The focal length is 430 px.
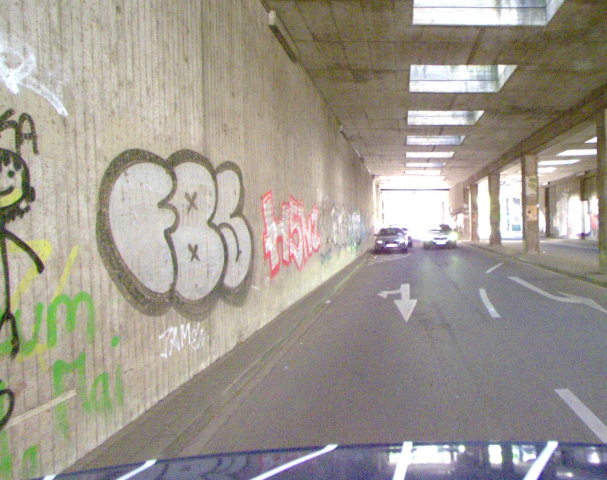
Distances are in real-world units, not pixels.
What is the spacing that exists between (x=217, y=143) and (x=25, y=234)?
2.71m

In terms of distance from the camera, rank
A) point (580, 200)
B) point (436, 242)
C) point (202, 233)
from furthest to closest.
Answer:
point (580, 200), point (436, 242), point (202, 233)

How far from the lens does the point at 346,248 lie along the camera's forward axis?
15548 millimetres

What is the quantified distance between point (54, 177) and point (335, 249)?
10568 millimetres

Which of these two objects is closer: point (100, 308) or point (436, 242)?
point (100, 308)

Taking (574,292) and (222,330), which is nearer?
(222,330)

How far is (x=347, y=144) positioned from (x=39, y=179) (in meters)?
14.1

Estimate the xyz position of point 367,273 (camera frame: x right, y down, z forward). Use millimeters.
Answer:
(2262, 1145, 14432)

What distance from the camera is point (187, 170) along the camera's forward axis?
180 inches

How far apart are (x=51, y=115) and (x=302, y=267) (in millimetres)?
6425

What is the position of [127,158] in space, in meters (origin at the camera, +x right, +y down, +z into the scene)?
(-1.29, -0.63, 3.73)

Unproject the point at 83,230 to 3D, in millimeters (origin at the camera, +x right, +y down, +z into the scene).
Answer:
(-1385, -66, 3290)

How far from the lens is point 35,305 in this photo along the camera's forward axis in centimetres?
295

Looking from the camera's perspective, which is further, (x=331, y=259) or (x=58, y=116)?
(x=331, y=259)

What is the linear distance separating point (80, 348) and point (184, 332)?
129 cm

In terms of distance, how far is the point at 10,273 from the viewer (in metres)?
2.79

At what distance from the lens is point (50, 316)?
3.05 meters

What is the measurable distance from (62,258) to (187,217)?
5.12ft

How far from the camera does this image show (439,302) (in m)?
8.56

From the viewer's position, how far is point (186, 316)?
4.53 meters

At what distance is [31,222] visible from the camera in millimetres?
2918

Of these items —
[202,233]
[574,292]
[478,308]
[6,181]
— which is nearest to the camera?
[6,181]

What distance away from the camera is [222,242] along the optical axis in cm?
539
